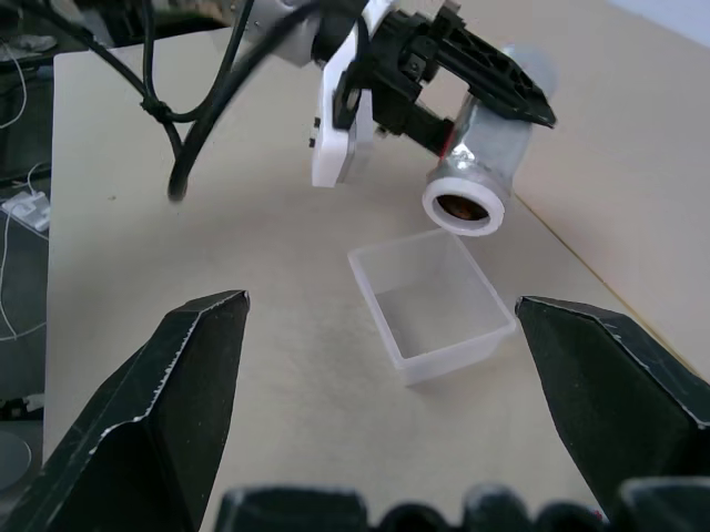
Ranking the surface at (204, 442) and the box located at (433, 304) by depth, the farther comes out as the box located at (433, 304).
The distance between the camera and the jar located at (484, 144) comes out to two hundred twenty millimetres.
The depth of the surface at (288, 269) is three hundred twenty-two millimetres.
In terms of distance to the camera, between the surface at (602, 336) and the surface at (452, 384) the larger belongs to the surface at (452, 384).
